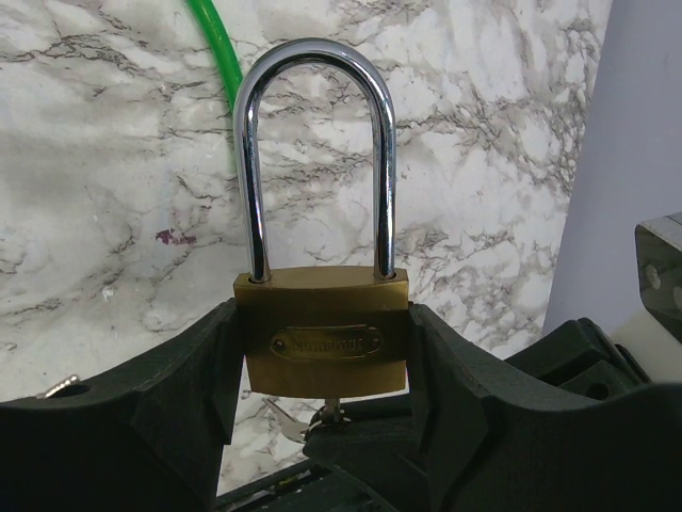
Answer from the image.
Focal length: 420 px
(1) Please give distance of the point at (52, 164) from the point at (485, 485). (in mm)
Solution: 242 mm
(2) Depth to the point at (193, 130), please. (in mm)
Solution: 254 mm
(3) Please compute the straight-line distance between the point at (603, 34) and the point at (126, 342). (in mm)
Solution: 701 mm
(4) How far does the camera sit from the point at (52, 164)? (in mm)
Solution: 213 mm
